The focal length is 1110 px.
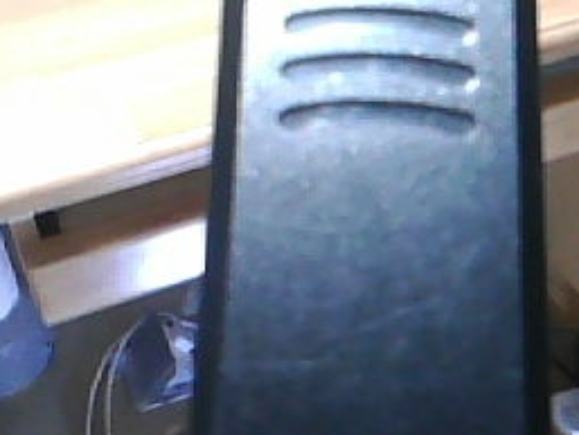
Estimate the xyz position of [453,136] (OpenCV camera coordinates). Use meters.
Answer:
(0.016, -0.008, 0.107)

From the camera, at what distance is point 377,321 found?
100 mm

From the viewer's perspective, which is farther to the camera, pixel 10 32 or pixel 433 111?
pixel 10 32

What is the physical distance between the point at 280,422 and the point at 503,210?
29mm

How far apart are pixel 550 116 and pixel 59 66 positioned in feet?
0.992

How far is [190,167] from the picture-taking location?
60.5 centimetres

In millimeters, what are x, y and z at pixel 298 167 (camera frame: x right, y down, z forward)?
(1, -5, 106)

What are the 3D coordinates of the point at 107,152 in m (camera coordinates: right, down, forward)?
(-0.095, -0.034, 0.584)

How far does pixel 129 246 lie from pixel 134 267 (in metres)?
0.017

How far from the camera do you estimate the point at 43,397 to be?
141.3 cm

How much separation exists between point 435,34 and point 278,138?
0.020 m

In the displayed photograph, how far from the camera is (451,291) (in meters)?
0.101

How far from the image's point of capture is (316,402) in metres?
0.098

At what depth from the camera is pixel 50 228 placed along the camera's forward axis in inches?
24.65

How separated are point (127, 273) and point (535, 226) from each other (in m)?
0.549

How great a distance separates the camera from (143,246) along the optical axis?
2.070 feet

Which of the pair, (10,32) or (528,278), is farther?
(10,32)

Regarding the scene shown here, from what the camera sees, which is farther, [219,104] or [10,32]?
[10,32]

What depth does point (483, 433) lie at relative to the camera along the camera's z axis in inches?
3.82

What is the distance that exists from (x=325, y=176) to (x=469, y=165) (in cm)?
1.4

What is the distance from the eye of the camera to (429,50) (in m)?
0.110
